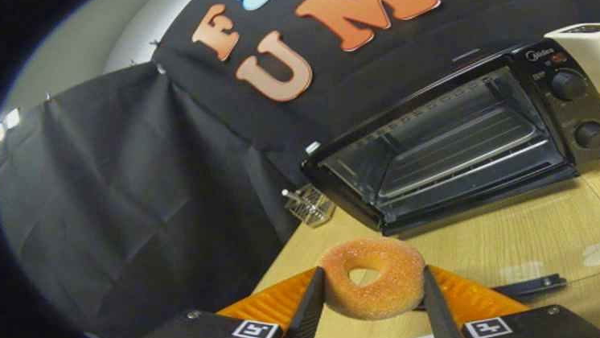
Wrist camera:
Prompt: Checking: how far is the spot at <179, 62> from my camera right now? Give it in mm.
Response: 922 millimetres.

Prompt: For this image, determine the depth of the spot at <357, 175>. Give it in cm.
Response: 41.4 centimetres.

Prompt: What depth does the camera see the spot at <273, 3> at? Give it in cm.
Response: 63.0 centimetres.

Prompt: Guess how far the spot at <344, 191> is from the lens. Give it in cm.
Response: 37.7 centimetres.

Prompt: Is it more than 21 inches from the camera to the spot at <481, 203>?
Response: No.

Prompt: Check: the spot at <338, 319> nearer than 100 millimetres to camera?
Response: No.

